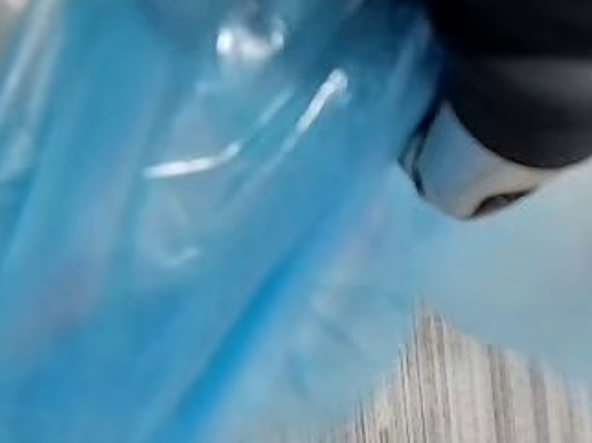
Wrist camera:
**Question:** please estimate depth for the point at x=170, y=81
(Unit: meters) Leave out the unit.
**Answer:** 0.096

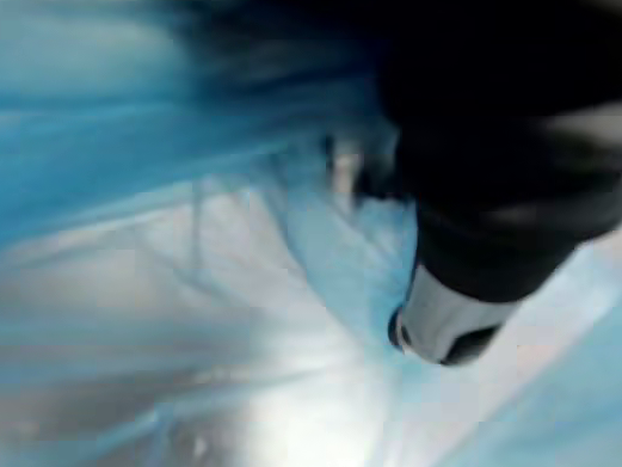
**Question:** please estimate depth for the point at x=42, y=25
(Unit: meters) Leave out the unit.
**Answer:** 0.175

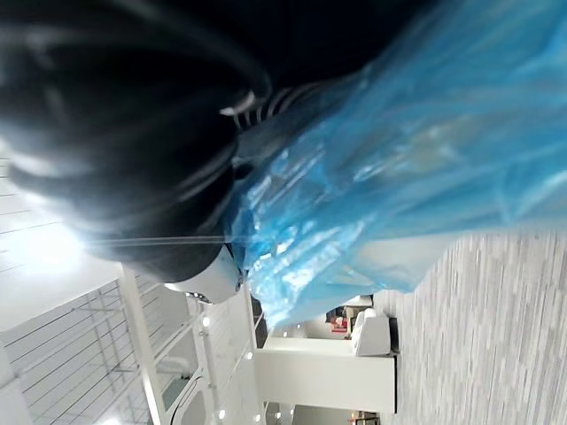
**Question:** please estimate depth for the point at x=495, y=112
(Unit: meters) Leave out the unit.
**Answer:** 0.081

